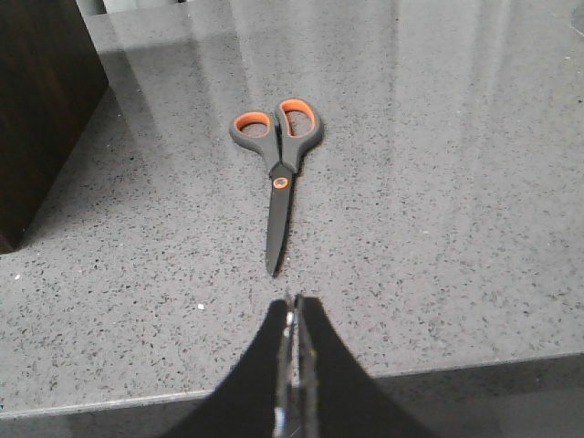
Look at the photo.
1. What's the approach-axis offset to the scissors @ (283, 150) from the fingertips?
Approximately 24.8cm.
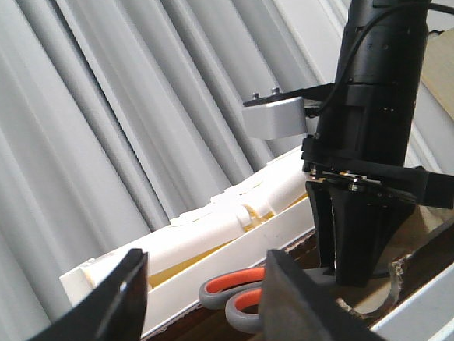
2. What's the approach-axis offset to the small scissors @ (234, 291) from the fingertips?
Approximately 13.1cm.
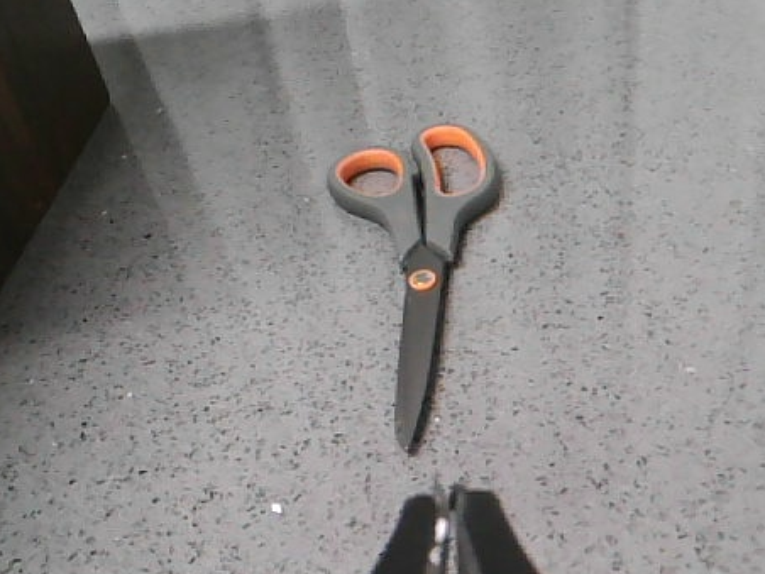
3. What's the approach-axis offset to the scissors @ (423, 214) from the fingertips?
Approximately 26.1cm.
